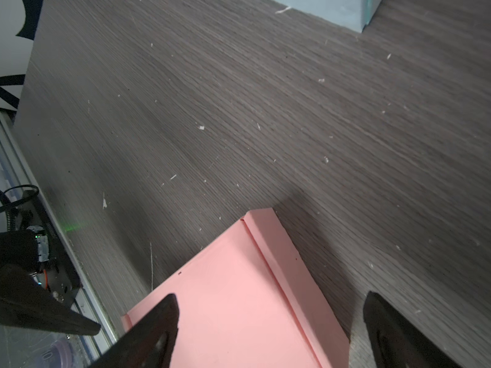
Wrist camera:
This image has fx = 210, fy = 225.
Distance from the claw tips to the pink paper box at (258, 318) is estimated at 0.04 metres.
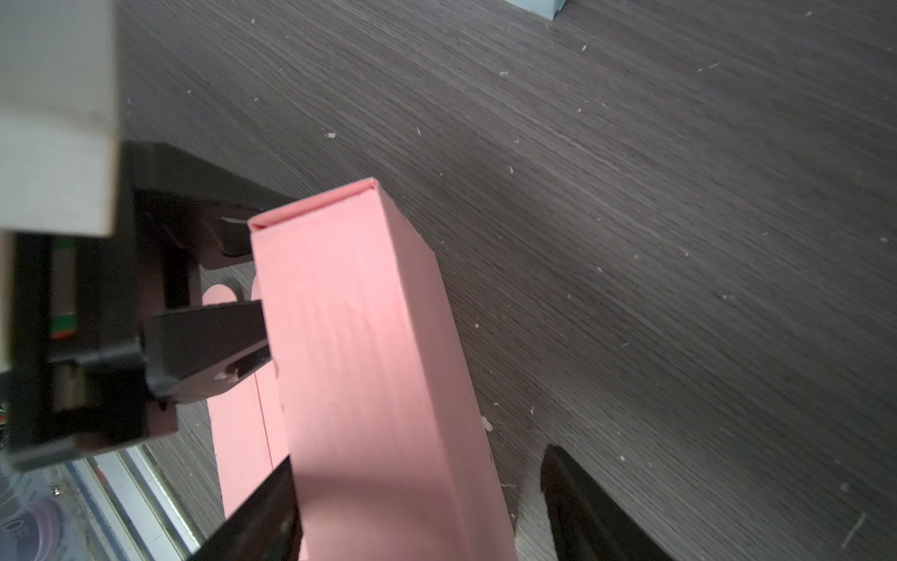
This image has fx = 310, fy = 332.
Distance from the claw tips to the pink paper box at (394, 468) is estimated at 0.02 metres.
